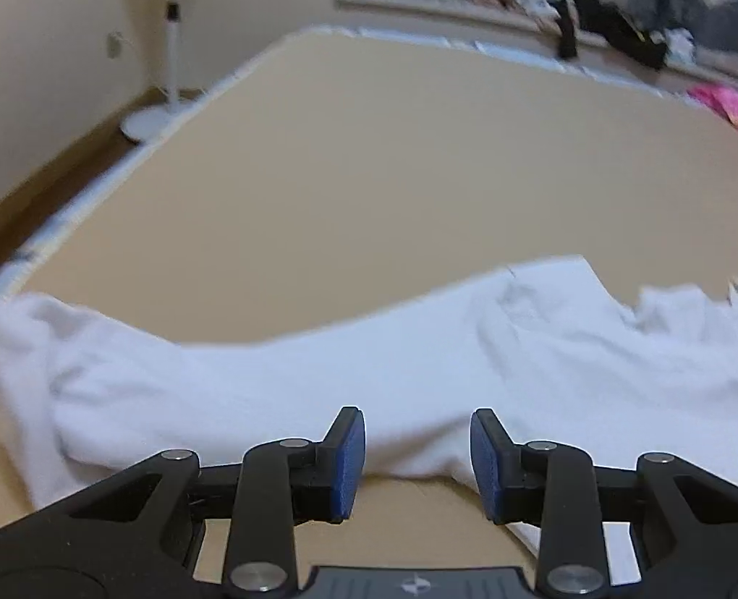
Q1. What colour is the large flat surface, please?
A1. Tan or light brown

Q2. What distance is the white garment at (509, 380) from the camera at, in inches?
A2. The camera is 13.2 inches from the white garment at (509, 380).

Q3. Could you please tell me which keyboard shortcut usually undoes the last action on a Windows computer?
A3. Ctrl + Z

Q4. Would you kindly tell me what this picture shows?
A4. The picture shows a two-fingered gripper facing rumpled cloth spread on a broad, flat surface in a room, with a few other items in the background.

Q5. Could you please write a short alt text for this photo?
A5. A robotic gripper is poised in front of a crumpled piece of white fabric on a flat surface.

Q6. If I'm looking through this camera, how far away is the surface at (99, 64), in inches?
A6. Somewhere near 63.0 inches.

